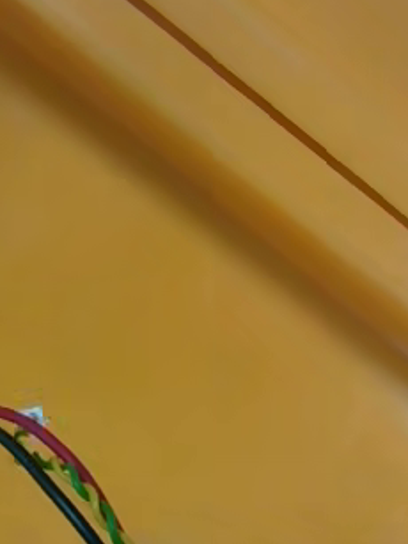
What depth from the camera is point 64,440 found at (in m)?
0.238

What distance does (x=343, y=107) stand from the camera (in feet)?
0.558

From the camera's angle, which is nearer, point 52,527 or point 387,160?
point 387,160

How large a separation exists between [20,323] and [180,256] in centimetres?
5.8

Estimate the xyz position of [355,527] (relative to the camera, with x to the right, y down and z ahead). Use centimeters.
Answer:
(5.5, 9.2, 24.5)

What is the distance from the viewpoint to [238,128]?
169 millimetres

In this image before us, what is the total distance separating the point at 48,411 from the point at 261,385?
0.074 metres

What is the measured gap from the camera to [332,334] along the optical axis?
23.9 cm

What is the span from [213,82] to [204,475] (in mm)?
136

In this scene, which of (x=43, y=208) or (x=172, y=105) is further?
(x=43, y=208)

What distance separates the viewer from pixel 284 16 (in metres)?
0.230

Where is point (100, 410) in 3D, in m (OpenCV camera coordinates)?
(-0.036, 0.048, 0.238)

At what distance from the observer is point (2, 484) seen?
0.782 feet

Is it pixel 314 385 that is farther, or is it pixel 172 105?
pixel 314 385

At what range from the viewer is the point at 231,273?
0.236 meters

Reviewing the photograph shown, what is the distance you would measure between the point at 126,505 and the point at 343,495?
7.8 centimetres

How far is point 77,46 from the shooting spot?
0.167m

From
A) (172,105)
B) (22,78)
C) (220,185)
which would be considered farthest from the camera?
(22,78)

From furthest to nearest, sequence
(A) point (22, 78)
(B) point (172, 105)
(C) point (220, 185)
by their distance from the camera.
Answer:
(A) point (22, 78) > (C) point (220, 185) > (B) point (172, 105)

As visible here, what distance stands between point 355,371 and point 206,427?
0.180ft

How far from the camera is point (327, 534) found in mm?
245

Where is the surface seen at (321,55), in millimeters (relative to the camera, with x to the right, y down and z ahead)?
(36, -66, 231)

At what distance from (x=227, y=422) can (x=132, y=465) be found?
0.037 m
